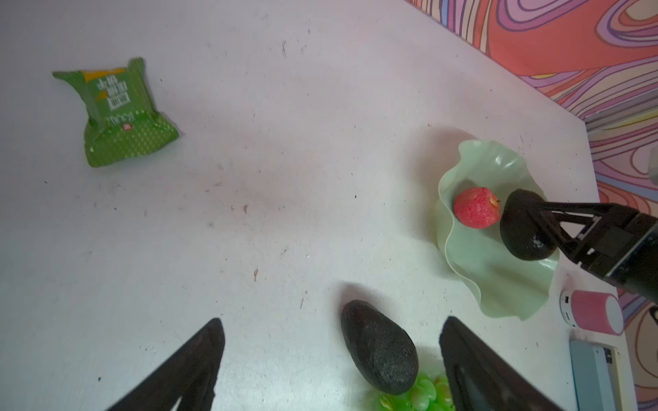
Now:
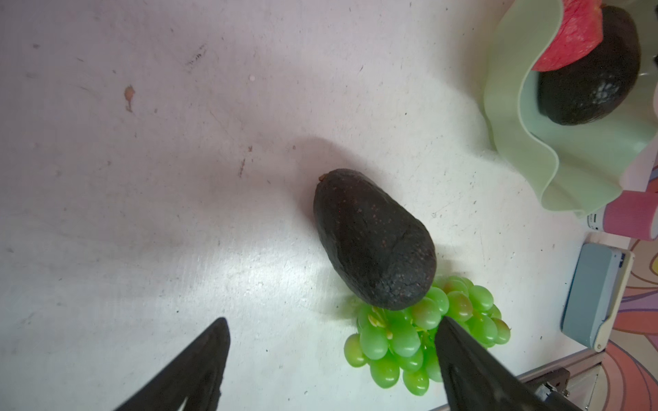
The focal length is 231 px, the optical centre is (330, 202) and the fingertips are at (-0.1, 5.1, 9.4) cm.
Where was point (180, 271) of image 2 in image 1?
[266, 370]
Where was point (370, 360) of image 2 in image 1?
out of view
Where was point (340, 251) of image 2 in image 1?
[359, 352]
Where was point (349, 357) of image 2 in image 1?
out of view
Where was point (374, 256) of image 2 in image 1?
[378, 354]
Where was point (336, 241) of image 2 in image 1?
[356, 346]
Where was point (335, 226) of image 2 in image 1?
[354, 336]
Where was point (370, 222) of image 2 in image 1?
[374, 333]
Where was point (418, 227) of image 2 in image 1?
[402, 334]
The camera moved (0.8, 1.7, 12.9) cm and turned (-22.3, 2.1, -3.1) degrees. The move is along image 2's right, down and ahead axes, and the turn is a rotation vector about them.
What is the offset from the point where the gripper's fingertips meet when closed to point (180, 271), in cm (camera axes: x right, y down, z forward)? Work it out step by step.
Match in image 1: (266, 370)
Lens distortion: small
Corrected for the turn = (266, 370) rotated by (22.3, -2.1, 3.1) degrees = (263, 256)
Parallax in x = 263 - 180 = 83 px
Pixels from centre = 263 - 330 = -67 px
Depth = (focal length × move right - pixels from centre × move ahead) / parallax = (231 × 0.8 - (-67) × 12.9) / 83 = (184.8 - (-864.3)) / 83 = 1049.1 / 83 = 12.6 cm
Right of the camera ≈ -8.2 cm
Down from the camera ≈ 3.6 cm
Offset = (right, down, depth) - fingertips = (-8.2, 3.6, 12.6) - (-0.1, 5.1, 9.4) = (-8.1, -1.5, 3.2) cm
Between the fingers? no
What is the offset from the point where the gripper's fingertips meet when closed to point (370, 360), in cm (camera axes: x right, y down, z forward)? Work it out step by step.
Match in image 1: out of view, so can't triangulate
Estimated depth ≈ 14.6 cm
Right of the camera ≈ 2.5 cm
Down from the camera ≈ 9.4 cm
Offset = (right, down, depth) - fingertips = (2.5, 9.4, 14.6) - (-0.1, 5.1, 9.4) = (2.6, 4.3, 5.2) cm
Between the fingers? no
